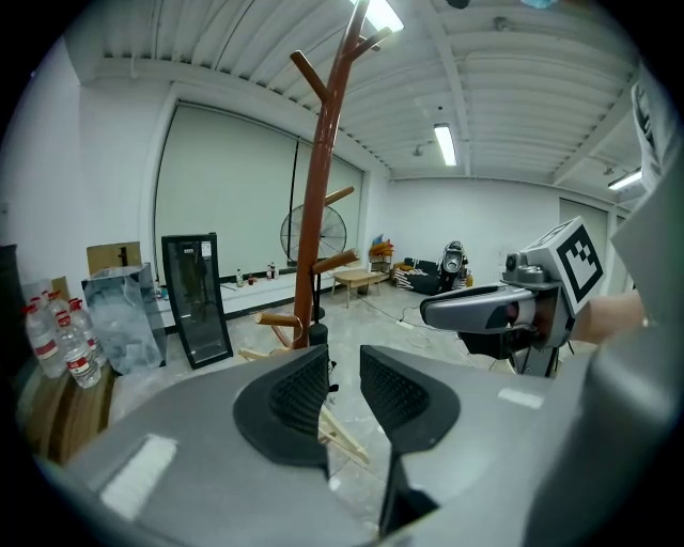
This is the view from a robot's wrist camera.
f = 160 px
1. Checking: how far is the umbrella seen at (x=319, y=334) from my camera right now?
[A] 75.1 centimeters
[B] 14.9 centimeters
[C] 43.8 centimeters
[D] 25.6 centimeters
D
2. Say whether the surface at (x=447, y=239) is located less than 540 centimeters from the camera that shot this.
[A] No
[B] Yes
B
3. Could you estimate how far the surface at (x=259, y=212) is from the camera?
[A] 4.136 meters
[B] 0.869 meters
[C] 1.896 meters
C
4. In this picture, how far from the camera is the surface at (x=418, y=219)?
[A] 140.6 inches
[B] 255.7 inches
A
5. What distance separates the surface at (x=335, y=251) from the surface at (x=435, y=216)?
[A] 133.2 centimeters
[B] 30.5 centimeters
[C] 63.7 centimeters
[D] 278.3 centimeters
D
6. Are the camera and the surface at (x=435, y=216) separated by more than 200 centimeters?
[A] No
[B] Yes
B
